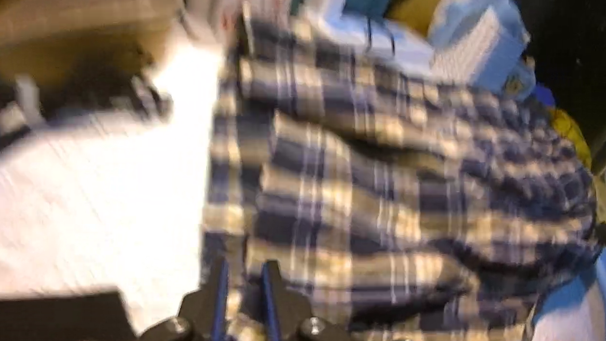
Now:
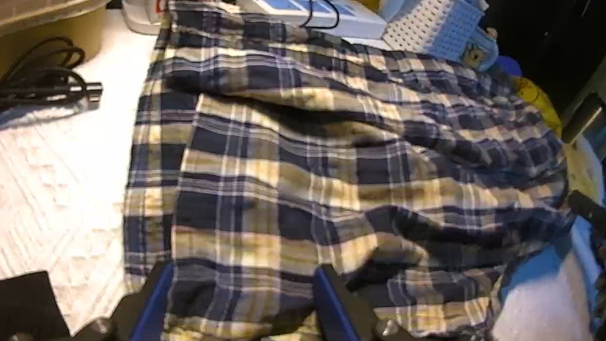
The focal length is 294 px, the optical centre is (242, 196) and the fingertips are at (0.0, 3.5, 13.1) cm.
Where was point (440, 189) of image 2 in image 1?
[491, 224]
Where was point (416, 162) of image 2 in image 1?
[472, 197]
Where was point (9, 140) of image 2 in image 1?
[70, 145]
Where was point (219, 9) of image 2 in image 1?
[293, 34]
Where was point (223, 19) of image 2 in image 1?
[296, 45]
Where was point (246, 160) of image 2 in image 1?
[322, 185]
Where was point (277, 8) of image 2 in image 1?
[339, 32]
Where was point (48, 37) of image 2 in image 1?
[112, 41]
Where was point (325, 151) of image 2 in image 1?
[391, 181]
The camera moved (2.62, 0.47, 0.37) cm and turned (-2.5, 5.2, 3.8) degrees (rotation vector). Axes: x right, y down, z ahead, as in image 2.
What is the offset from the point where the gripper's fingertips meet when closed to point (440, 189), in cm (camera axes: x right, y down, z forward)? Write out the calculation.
Same point in image 1: (491, 224)
Lens distortion: too large to triangulate
Depth ≈ 14.0 cm
Right of the camera ≈ 11.3 cm
Down from the camera ≈ -0.4 cm
From the fingertips = (right, down, depth) − fingertips = (11.3, -0.4, 14.0) − (0.0, 3.5, 13.1) = (11.3, -3.9, 0.9) cm
If I closed now, would that point be between the fingertips? no
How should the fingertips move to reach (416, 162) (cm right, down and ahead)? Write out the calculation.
Same point in image 1: (472, 197)
Lens distortion: too large to triangulate
Depth ≈ 14.6 cm
Right of the camera ≈ 10.0 cm
Down from the camera ≈ -2.0 cm
From the fingertips = (right, down, depth) − fingertips = (10.0, -2.0, 14.6) − (0.0, 3.5, 13.1) = (10.0, -5.5, 1.5) cm
If I closed now, would that point be between the fingertips? no
